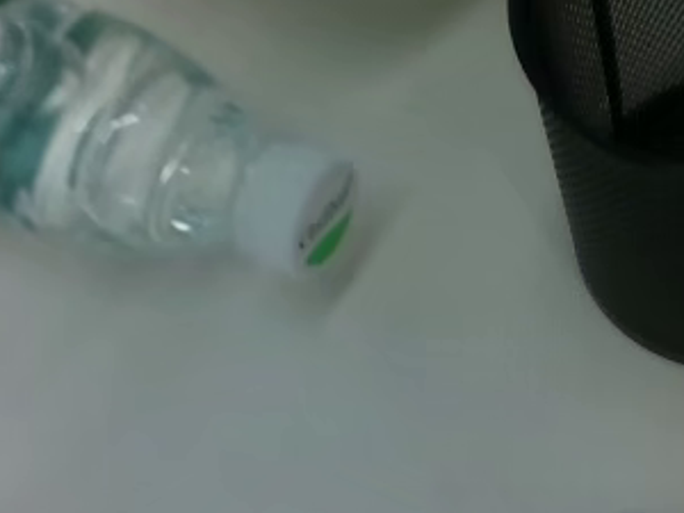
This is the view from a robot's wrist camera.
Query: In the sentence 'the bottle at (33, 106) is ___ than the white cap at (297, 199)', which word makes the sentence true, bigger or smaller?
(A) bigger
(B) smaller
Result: A
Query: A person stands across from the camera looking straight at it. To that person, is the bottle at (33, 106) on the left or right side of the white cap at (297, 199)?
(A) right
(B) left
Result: A
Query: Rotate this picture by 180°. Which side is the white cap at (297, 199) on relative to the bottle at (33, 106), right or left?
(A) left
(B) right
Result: A
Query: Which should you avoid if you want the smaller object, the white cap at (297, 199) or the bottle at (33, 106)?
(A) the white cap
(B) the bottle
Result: B
